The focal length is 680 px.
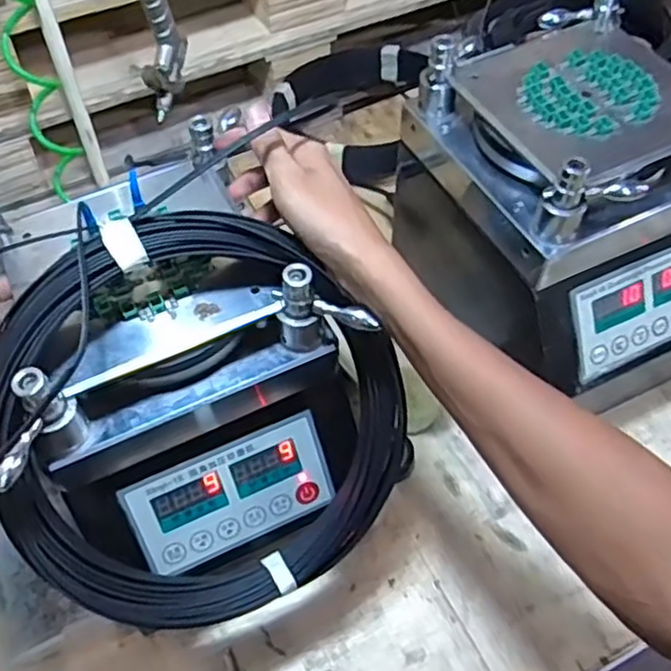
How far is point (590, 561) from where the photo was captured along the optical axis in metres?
0.379

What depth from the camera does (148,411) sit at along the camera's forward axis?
1.480ft

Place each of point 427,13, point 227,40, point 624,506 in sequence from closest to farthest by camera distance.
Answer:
point 624,506, point 227,40, point 427,13

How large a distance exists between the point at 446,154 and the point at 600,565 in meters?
0.380

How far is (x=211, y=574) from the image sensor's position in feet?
1.670

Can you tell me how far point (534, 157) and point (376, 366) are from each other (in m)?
0.213

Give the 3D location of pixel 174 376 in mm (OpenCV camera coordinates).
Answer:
(-111, 29, 460)

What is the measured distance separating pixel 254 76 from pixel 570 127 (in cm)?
66.0

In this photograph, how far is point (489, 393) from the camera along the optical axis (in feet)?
1.296

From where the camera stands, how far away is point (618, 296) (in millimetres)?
602

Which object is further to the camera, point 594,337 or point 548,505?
point 594,337

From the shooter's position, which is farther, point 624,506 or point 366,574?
point 366,574

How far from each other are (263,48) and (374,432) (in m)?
0.689

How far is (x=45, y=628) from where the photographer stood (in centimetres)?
59.0

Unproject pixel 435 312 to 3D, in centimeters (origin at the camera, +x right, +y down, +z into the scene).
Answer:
(5.8, -1.3, 41.1)

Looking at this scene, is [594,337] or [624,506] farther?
[594,337]

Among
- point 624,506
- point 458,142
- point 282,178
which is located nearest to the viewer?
point 624,506

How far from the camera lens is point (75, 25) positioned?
967 mm

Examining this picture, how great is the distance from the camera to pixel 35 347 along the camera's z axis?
0.409 m

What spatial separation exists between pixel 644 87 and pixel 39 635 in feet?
2.281

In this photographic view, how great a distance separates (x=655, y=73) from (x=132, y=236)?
46.2 centimetres

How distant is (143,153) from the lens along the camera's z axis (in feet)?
3.352

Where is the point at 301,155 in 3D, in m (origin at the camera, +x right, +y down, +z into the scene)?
(-0.024, -0.119, 0.458)
